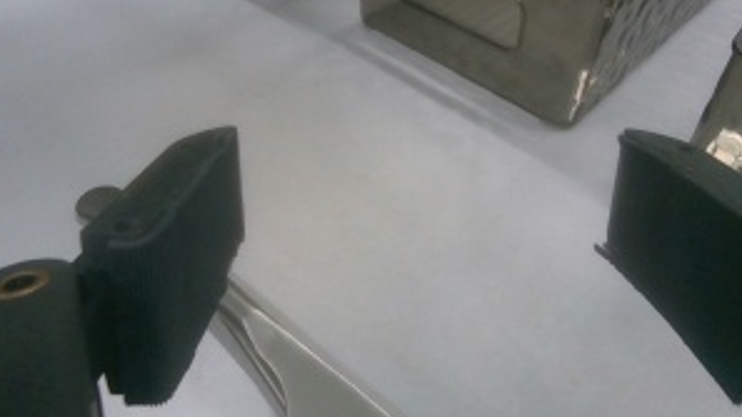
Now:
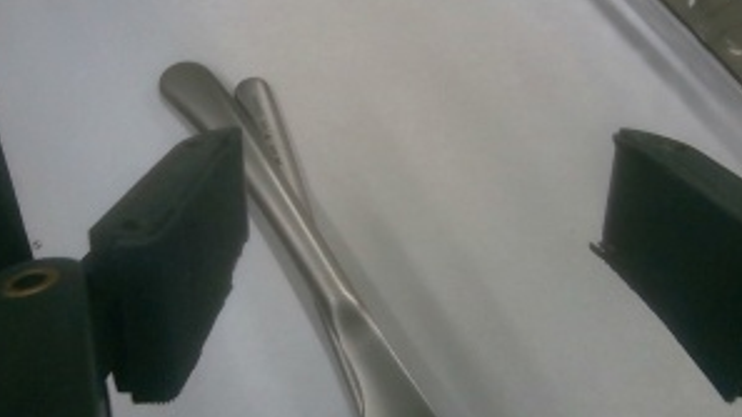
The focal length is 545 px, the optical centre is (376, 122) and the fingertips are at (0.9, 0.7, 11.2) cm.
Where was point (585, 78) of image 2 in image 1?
[422, 135]
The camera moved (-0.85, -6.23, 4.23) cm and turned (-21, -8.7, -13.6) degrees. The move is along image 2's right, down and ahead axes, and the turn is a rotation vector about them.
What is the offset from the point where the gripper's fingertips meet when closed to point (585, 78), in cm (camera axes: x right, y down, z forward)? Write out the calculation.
Match in image 1: (422, 135)
Lens distortion: small
Without the rotation = (422, 135) rotated by (21, 8.7, 13.6) degrees = (533, -51)
Disparity in y = -51 - 78 = -129 px
Pixels from centre = -51 - 122 = -173 px
Depth = (focal length * move down - pixels from centre * move ahead) / disparity = (545 * (-6.23) - (-173) * 4.23) / (-129) = (-3395.35 - (-731.79)) / (-129) = -2663.56 / (-129) = 20.6 cm
Right of the camera = (x - centre x) * depth / focal length = (585 - 376) * 20.6 / 545 = 7.9 cm
Down from the camera = (y - centre y) * depth / focal length = (78 - 122) * 20.6 / 545 = -1.7 cm
Offset = (right, down, depth) - fingertips = (7.9, -1.7, 20.6) - (0.9, 0.7, 11.2) = (7.0, -2.4, 9.4) cm
Would the fingertips close on that exact spot? no
